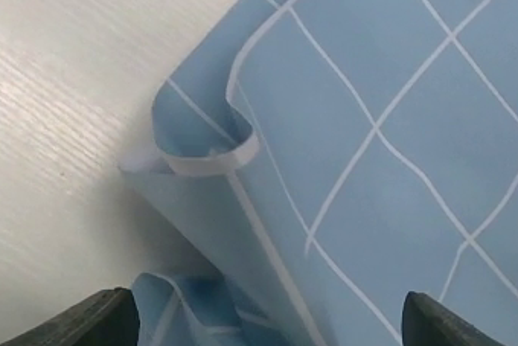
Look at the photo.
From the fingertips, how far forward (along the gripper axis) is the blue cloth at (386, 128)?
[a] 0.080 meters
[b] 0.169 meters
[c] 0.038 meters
b
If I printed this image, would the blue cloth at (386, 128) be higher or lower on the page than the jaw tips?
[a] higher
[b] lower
a
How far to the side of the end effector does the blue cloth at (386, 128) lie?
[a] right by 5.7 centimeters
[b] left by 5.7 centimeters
a
